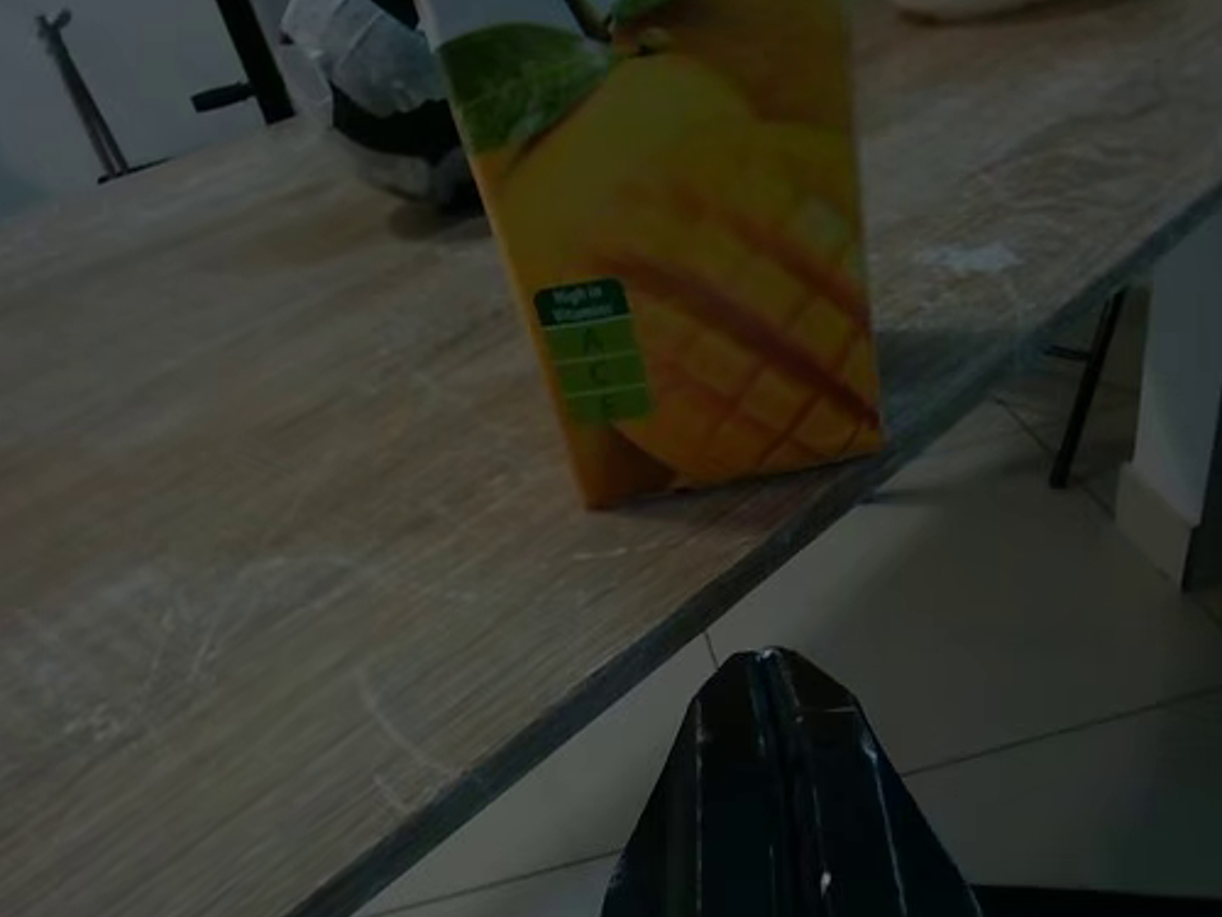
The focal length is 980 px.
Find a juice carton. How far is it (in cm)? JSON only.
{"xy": [656, 128], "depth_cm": 17.2}
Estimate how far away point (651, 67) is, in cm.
16.6
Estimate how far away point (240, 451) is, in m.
0.278
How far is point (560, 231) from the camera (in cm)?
18.5
